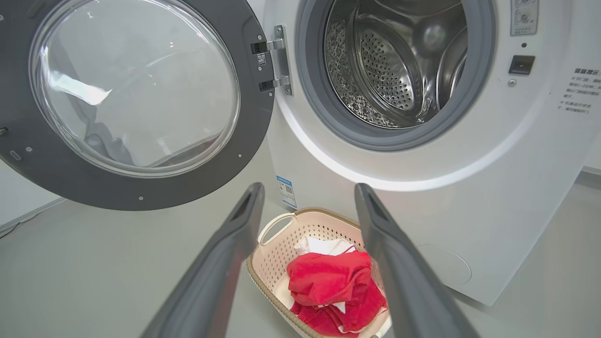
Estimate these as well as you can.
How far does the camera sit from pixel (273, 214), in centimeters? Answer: 72.7 centimeters
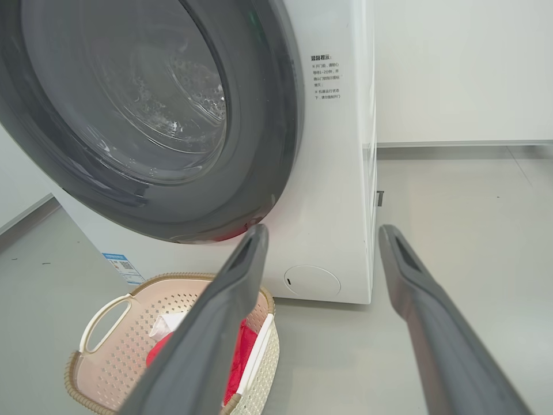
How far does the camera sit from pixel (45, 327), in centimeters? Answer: 69.6 centimeters
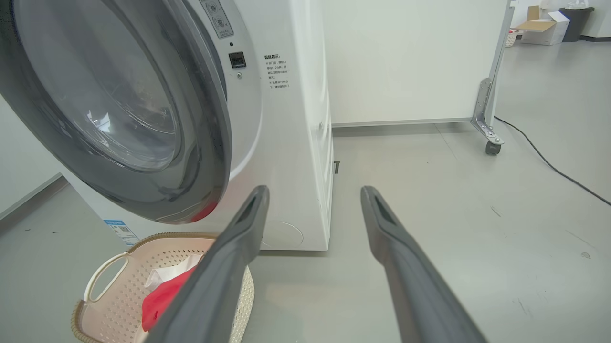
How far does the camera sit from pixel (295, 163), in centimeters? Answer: 39.7 centimeters
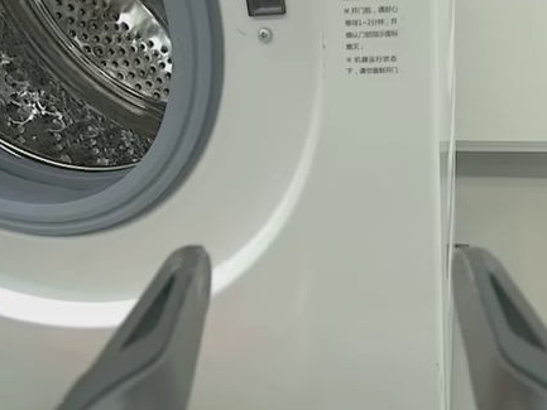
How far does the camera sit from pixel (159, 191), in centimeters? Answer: 41.1 centimeters
